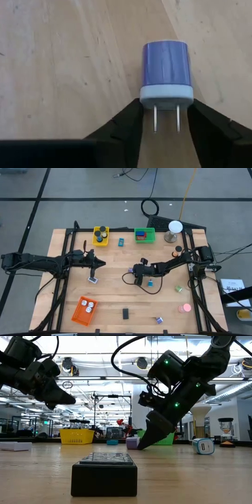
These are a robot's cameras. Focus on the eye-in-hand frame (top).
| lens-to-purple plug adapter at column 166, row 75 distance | 3.4 in. |
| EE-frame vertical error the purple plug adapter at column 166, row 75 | Up by 1.0 in. |
